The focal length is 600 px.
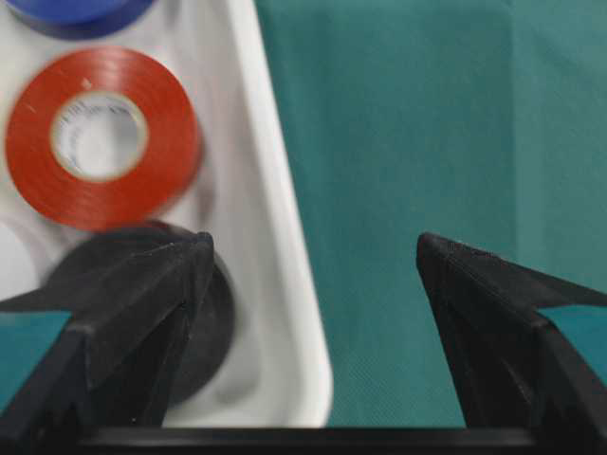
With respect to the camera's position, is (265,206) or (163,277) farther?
(265,206)

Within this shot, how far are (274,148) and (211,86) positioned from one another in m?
0.06

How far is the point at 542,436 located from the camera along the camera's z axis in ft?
0.29

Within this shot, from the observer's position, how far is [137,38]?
258 mm

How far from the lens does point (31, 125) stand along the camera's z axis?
0.23m

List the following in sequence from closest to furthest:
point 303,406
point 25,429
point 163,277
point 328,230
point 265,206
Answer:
point 25,429 < point 163,277 < point 303,406 < point 265,206 < point 328,230

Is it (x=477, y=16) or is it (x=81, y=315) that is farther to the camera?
(x=477, y=16)

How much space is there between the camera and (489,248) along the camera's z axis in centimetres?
24.7

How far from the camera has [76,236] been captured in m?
0.24

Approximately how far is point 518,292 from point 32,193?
0.19 meters

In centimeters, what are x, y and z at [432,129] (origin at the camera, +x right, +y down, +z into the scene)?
(5.9, -4.0, 25.4)

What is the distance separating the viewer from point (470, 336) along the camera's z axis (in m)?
0.13

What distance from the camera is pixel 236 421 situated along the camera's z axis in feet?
0.75

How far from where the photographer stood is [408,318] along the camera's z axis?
0.24 meters

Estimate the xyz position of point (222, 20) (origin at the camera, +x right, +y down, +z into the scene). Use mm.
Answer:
(-30, -86, 256)

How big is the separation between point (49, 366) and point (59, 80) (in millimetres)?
172

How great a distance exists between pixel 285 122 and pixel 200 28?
2.15 inches

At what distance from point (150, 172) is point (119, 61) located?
0.05 m

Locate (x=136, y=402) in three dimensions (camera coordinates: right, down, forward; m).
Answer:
(-0.033, 0.038, 0.127)

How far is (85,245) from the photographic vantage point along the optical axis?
20.9 centimetres

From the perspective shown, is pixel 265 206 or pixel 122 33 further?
pixel 122 33

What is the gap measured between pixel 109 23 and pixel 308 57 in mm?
84

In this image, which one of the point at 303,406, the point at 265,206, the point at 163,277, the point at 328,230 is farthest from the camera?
the point at 328,230
